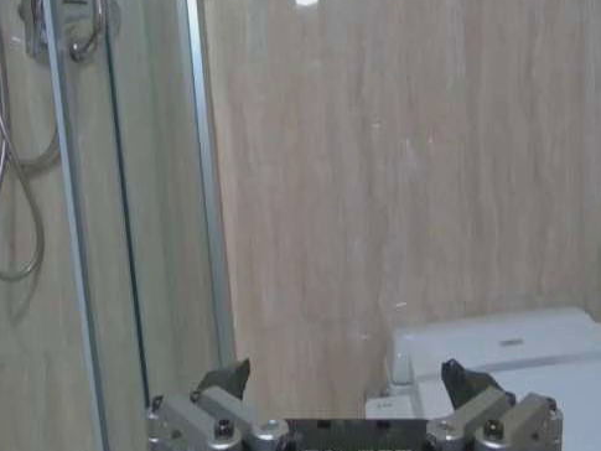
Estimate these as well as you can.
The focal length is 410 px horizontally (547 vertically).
depth order the spot at x=590, y=363 vs the spot at x=580, y=234 - farther - The spot at x=580, y=234
the spot at x=467, y=134 observed depth - 37.1 in
the spot at x=429, y=211 distance from viewpoint - 37.3 in
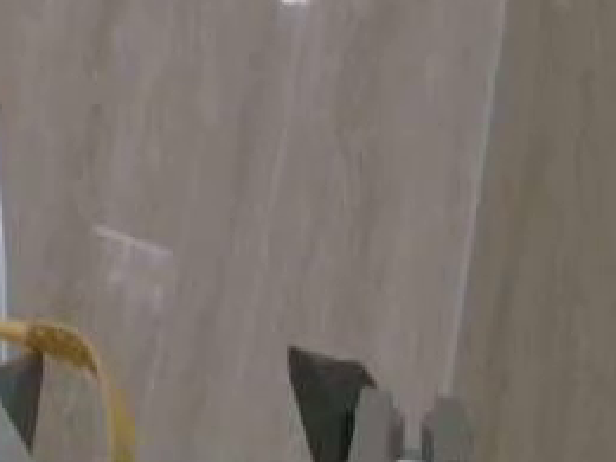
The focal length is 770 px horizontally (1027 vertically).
the spot at x=245, y=107 observed depth - 23.5 in
the spot at x=313, y=212 distance from viewpoint - 23.9 in
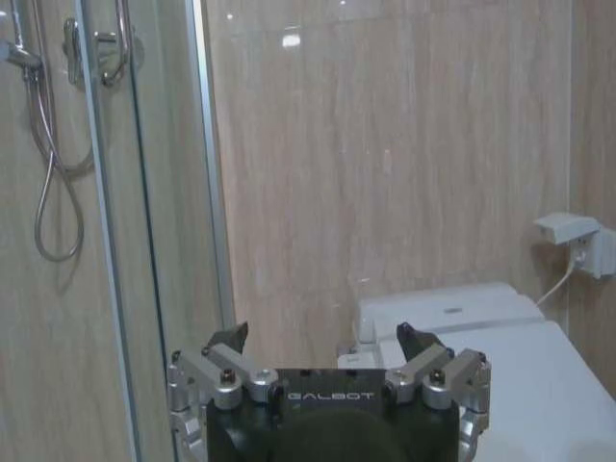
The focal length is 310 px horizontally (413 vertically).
the spot at x=440, y=407 observed depth - 5.0 in
the spot at x=33, y=393 distance from viewpoint - 39.4 in
